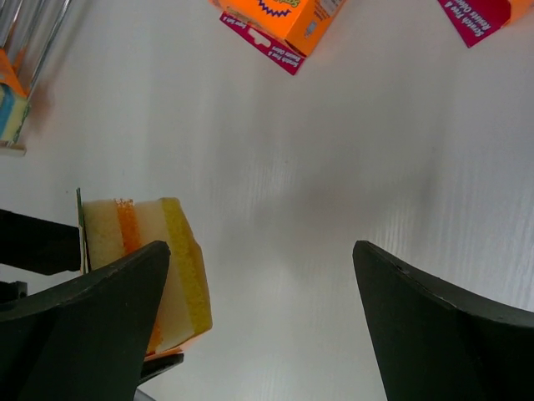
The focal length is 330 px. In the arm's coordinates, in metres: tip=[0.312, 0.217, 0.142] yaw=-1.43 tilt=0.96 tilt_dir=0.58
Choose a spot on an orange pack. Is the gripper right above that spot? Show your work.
Orange pack: at (297, 22)
Spot straight below the gripper: (344, 224)
Gap right in the picture ≈ -0.020 m
Gap up in the picture ≈ 0.141 m
Picture right, in the arm's axes = (cos(yaw), sin(yaw)) = (cos(-1.43), sin(-1.43)) = (0.140, -0.990)
Picture up, in the arm's axes = (-sin(yaw), cos(yaw)) = (0.990, 0.140)
Move = gap right × picture right + gap up × picture up = -0.020 × (0.140, -0.990) + 0.141 × (0.990, 0.140) = (0.137, 0.040) m
Goal = tip + move = (0.312, 0.217) + (0.137, 0.040) = (0.449, 0.257) m
Length of the move = √(0.137² + 0.040²) = 0.143 m
Lined up (within 0.02 m)? 0.143 ≥ 0.02, so no
